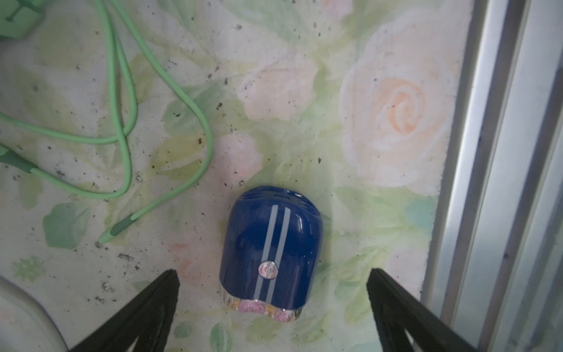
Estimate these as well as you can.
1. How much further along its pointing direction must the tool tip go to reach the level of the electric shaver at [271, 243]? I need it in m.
0.011
